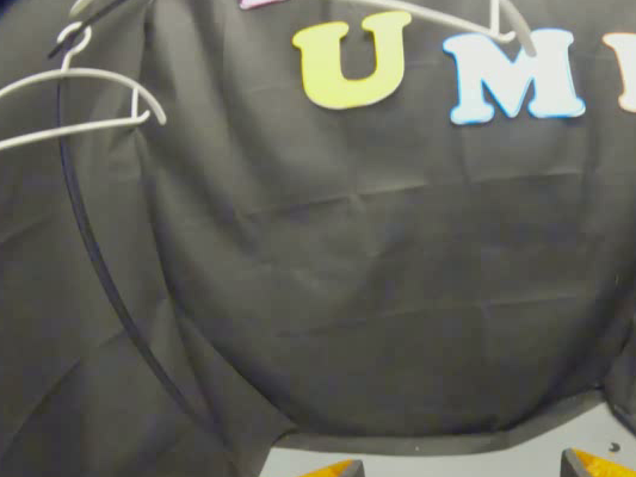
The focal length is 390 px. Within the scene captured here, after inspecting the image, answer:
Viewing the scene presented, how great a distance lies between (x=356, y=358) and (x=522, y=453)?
0.65 meters

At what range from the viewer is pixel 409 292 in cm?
106.9

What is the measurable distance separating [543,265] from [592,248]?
0.17 m

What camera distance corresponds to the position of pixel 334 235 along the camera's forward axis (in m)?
1.08

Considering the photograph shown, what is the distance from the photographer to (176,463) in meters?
0.92

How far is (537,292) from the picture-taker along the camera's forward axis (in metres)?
0.98

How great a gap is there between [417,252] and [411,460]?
776 mm

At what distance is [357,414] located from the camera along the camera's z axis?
1262mm

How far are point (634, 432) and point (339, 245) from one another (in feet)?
3.94

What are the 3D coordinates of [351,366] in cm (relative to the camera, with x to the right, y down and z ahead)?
(9.1, 47.4, 119.2)

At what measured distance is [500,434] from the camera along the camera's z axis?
101.5 cm

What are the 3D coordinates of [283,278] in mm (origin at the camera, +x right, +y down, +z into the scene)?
(-108, 133, 1153)

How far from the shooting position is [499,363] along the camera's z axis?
1.07m

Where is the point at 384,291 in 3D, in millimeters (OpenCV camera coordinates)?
(192, 175, 1086)

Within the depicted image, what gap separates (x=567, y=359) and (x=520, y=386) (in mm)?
201

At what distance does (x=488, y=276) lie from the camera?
99.9 centimetres

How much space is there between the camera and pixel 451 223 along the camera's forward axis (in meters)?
0.99
